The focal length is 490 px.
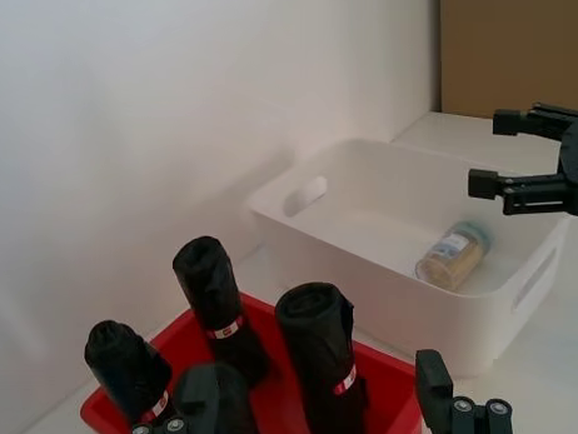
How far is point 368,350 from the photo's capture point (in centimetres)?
41.1

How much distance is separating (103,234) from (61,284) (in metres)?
0.062

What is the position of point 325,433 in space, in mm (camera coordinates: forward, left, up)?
(384, -29, -168)

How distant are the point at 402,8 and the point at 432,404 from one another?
77.9cm

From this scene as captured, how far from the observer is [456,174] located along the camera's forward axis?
0.567 meters

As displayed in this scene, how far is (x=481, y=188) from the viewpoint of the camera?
12.80 inches

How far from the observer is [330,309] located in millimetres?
327

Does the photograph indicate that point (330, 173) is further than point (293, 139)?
No

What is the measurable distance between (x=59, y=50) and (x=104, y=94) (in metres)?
0.056

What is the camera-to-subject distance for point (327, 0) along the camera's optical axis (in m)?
0.670

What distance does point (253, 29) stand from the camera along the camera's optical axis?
587mm

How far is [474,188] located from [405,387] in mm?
169

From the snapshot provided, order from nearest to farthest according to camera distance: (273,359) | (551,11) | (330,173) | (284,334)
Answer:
(284,334), (273,359), (330,173), (551,11)

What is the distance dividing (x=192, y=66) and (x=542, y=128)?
1.166 ft

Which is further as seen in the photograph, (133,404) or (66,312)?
(66,312)

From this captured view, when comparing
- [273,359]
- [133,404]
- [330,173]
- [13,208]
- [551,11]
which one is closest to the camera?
[133,404]

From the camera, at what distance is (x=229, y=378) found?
29.0 centimetres

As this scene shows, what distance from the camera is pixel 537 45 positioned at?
2.567 ft

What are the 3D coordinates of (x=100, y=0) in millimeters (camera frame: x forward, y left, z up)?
(446, 171, 197)

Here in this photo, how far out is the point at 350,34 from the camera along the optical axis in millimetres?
726

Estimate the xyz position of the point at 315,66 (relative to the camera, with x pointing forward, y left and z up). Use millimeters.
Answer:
(687, -38, 210)

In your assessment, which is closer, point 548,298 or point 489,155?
point 548,298

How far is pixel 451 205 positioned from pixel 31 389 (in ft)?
1.634
